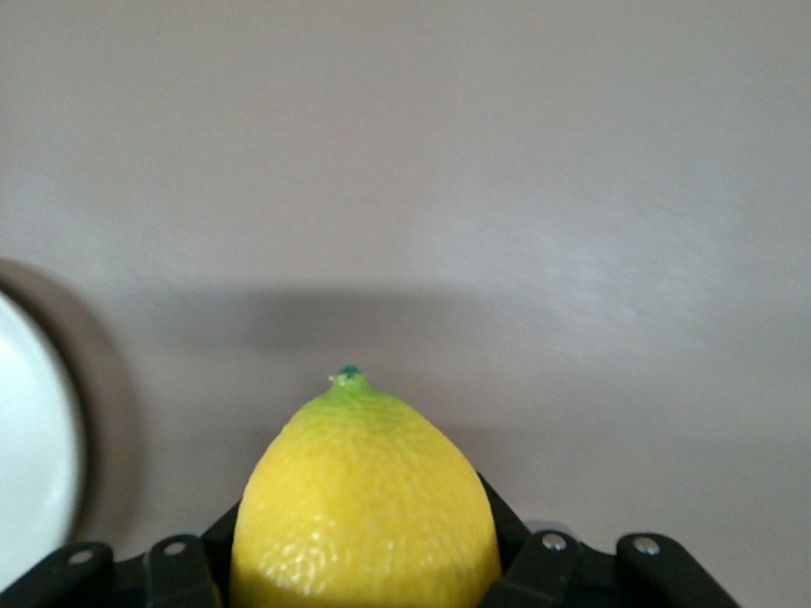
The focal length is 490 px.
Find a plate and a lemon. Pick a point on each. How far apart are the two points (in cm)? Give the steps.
Plate: pixel (41, 412), depth ≈ 23.8 cm
Lemon: pixel (364, 509), depth ≈ 9.5 cm
Gap across the image ≈ 17.2 cm
Depth gap = 23.8 − 9.5 = 14.3 cm
Total distance = √(gap across the image² + depth gap²) = √(17.2² + 14.3²) = 22.4 cm
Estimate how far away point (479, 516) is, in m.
0.108
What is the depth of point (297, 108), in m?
0.233
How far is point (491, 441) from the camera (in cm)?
23.0
